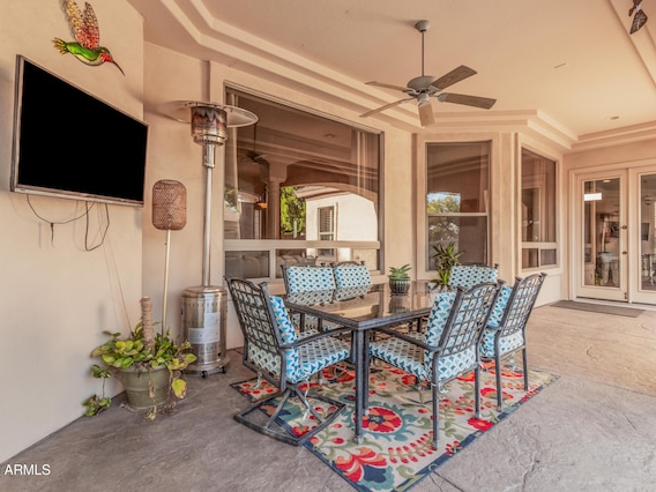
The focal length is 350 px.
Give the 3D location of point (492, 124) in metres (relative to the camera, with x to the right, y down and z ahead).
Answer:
(2.51, -1.85, 5.29)

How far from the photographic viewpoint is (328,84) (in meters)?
4.19

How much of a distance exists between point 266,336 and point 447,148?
4.73m

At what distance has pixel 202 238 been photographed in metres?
3.38

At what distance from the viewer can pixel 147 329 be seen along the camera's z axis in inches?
95.1

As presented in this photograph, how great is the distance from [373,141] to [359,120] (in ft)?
1.43

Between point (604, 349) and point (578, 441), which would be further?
point (604, 349)

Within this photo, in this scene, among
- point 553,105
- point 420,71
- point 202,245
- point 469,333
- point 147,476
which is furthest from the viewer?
point 553,105

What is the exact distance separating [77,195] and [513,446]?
291 cm

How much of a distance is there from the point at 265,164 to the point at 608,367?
13.1ft

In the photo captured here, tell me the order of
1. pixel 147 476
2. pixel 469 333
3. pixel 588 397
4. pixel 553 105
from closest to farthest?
1. pixel 147 476
2. pixel 469 333
3. pixel 588 397
4. pixel 553 105

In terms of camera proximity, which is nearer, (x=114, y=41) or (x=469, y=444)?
(x=469, y=444)

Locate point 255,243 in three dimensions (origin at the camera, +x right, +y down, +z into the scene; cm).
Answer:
(-79, -3, 389)

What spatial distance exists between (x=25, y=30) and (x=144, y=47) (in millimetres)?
1352

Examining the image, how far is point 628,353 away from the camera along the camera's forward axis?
11.6 feet

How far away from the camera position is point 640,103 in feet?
15.6

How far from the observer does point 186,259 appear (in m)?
3.38

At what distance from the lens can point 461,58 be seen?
3.67 metres

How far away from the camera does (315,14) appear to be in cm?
302

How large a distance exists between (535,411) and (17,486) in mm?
2973

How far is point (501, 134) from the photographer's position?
539 cm

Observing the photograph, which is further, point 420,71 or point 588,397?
point 420,71

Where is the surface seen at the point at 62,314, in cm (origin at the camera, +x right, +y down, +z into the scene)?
(-162, 42, 220)
